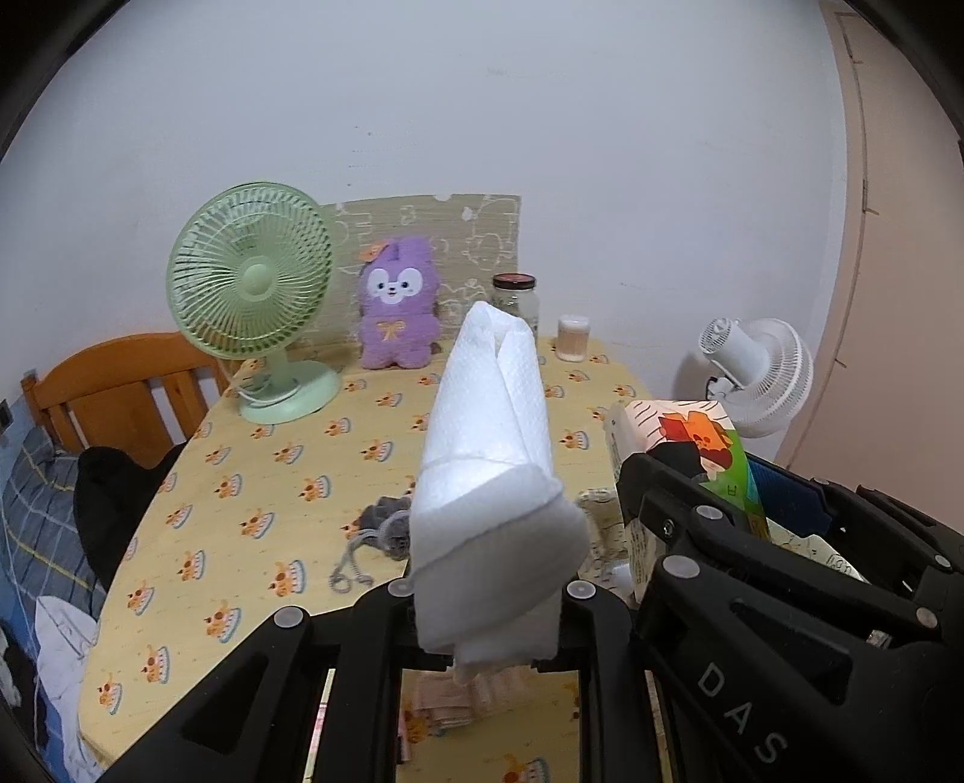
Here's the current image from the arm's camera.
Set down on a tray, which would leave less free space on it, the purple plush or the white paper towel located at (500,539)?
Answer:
the purple plush
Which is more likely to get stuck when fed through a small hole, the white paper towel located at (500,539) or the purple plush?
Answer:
the purple plush
